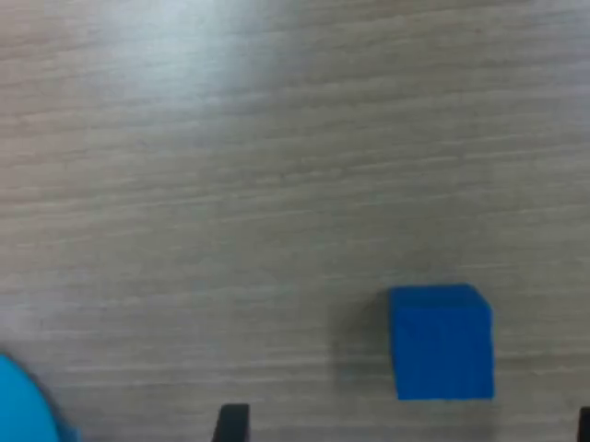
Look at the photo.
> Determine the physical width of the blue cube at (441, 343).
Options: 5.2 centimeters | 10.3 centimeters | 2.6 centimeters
2.6 centimeters
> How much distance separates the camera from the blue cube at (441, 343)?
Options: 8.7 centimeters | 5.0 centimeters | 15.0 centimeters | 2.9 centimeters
15.0 centimeters
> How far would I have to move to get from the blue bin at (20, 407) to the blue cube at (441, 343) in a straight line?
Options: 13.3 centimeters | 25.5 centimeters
13.3 centimeters
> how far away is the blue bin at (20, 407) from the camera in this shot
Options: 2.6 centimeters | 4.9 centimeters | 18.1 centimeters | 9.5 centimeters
18.1 centimeters
